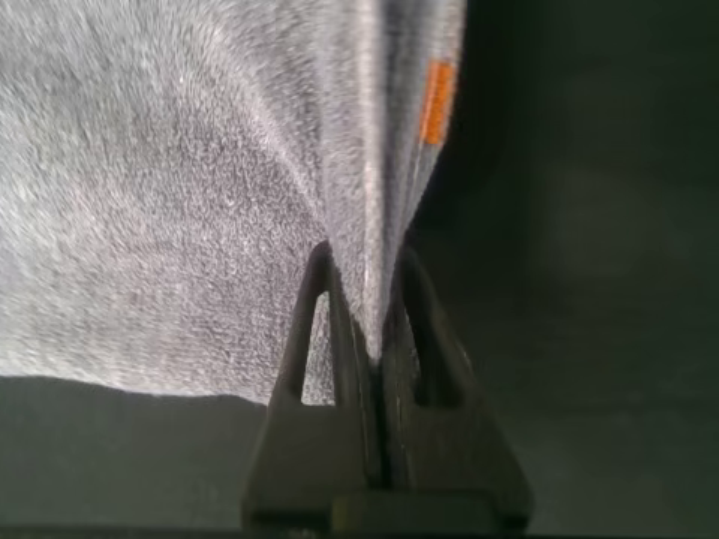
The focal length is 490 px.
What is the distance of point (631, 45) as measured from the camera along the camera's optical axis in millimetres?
123

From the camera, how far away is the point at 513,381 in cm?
16.2

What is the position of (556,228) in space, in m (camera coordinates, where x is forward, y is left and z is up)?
(0.142, -0.055, 0.011)

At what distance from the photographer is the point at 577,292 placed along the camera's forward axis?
14.8 centimetres

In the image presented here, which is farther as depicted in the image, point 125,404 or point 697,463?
point 125,404

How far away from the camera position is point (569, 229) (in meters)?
0.141

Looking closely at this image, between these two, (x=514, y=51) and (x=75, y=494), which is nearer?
(x=514, y=51)

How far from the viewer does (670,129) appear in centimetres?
12.8

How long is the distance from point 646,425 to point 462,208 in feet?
0.305

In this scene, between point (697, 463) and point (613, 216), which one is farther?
point (697, 463)

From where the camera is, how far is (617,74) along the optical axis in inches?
4.95

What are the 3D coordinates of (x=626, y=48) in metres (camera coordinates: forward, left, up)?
(0.123, -0.065, 0.054)

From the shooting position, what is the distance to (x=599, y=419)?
16.2 cm

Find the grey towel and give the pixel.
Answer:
[114, 195]

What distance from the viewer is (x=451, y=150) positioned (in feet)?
0.449

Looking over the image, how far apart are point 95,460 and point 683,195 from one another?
24.6 cm

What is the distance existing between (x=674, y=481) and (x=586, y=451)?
1.15 inches
